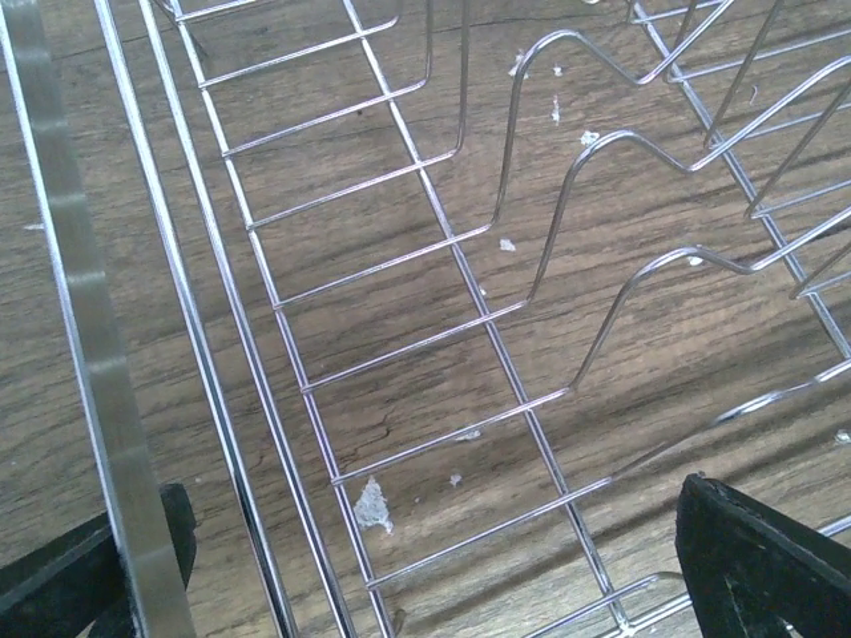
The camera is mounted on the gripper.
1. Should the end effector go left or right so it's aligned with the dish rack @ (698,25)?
Right.
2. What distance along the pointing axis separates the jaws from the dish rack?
Around 8.2 inches.
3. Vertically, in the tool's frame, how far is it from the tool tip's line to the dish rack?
3.8 inches up.
